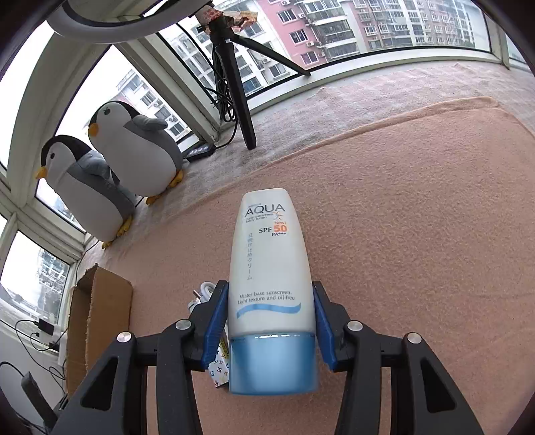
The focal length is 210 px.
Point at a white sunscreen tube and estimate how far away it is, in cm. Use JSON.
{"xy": [270, 268], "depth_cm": 10.4}
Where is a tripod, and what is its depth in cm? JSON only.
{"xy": [234, 84], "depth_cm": 21.5}
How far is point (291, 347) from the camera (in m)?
0.081
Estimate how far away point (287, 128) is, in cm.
26.1
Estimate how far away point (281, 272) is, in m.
0.102
